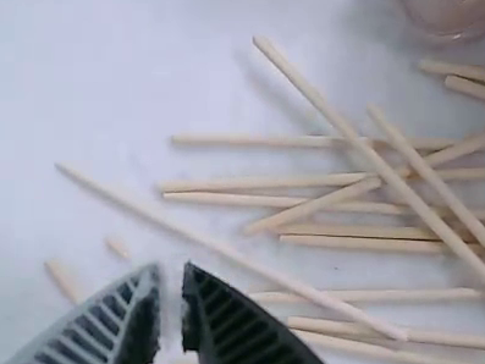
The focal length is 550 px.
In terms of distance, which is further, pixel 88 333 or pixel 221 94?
pixel 221 94

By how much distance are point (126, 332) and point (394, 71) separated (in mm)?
182

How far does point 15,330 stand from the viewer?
25.1 centimetres

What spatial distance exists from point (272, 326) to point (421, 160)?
149 mm

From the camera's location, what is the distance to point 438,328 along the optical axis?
0.232m

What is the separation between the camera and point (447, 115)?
0.243m

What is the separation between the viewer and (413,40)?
24.8 centimetres

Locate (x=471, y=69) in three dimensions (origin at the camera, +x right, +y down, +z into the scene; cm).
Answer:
(9.4, -4.7, 24.4)

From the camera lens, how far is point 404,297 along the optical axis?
0.233 meters

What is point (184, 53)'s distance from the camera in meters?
0.261

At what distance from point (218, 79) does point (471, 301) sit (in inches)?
5.51

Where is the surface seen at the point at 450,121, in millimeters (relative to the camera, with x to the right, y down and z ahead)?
(86, -25, 243)

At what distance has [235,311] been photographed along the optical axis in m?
0.120

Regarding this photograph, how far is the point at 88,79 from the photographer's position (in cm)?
26.5

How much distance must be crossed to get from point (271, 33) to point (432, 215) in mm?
105
